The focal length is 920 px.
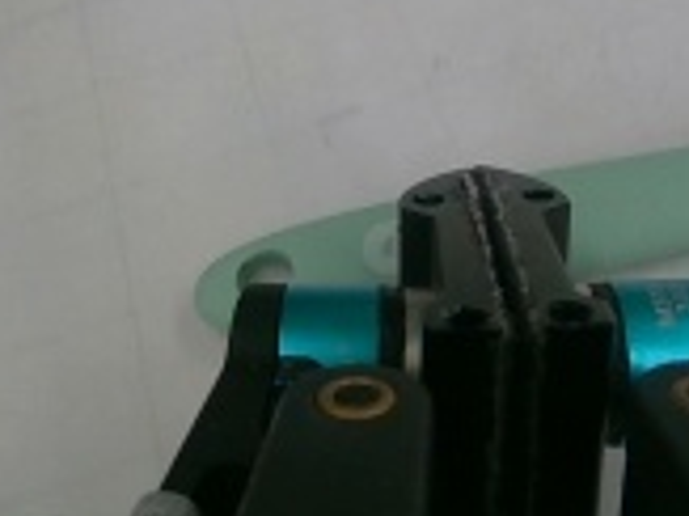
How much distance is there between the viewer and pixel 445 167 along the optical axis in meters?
0.12

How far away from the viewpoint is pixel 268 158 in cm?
13.1

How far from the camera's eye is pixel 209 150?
0.13 meters

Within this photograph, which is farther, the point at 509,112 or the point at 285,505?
the point at 509,112

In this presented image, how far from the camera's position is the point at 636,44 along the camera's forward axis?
129 mm

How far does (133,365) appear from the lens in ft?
0.39

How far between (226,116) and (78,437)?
0.05 meters

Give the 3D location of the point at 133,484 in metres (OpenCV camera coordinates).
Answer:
(-0.025, 0.026, 0.110)

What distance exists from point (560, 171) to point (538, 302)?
46 millimetres

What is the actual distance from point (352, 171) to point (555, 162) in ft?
0.09

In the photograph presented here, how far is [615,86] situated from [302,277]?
0.06 m

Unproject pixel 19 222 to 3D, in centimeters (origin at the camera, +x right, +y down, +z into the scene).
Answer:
(-4.6, -0.5, 13.3)

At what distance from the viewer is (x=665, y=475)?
0.211 ft

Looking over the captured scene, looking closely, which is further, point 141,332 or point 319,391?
point 141,332

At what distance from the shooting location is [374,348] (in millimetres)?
82

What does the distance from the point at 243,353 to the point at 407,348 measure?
0.049ft

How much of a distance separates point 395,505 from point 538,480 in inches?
0.91

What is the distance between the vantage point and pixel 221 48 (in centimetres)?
14.2

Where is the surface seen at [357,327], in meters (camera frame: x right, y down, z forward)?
(0.001, 0.006, 0.083)

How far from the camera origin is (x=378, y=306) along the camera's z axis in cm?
8.4
